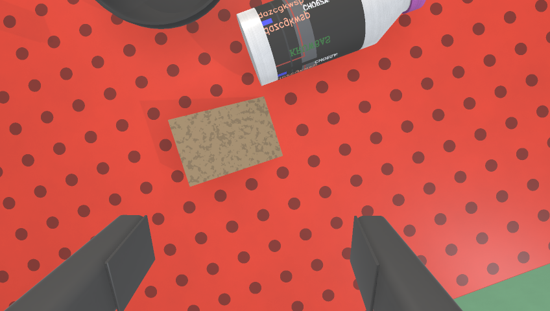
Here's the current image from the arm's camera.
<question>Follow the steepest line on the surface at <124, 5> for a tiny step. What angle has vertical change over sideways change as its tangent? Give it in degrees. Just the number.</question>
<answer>47</answer>
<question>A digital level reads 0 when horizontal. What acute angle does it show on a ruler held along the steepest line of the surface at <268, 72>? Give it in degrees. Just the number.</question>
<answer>61</answer>
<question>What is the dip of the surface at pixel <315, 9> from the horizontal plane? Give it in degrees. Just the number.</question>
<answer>4</answer>
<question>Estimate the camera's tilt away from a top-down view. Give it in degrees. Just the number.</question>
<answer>1</answer>
